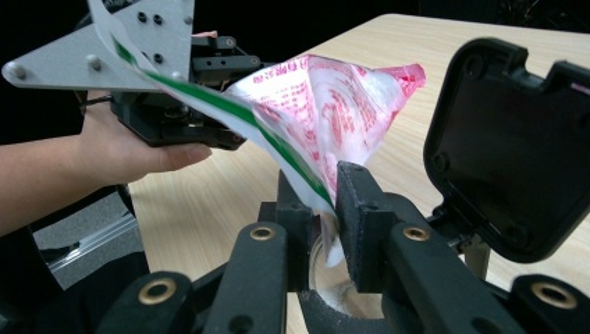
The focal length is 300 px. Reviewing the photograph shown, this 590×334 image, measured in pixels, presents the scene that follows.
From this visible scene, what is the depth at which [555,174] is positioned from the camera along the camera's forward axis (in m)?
0.10

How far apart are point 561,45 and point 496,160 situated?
415mm

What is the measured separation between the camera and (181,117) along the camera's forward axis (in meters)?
0.20

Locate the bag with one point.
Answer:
[327, 113]

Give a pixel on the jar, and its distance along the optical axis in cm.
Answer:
(341,292), 21.5 cm

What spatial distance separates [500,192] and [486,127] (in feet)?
0.09

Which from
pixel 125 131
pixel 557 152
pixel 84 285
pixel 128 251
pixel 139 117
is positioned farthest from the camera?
pixel 128 251

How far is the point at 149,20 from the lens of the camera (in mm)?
151

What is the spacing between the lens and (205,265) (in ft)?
0.88

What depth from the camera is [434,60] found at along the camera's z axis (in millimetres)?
443

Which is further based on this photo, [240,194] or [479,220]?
[240,194]

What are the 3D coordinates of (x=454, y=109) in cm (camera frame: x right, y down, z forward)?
(7.3, -2.6, 13.8)

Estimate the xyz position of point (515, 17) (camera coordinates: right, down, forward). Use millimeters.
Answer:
(1105, -746, 1499)

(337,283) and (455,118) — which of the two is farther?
(337,283)

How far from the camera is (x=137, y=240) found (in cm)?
123.2

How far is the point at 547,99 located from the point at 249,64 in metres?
0.19

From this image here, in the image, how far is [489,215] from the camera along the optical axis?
0.13 metres

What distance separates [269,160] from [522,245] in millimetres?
276

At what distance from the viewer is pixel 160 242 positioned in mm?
302
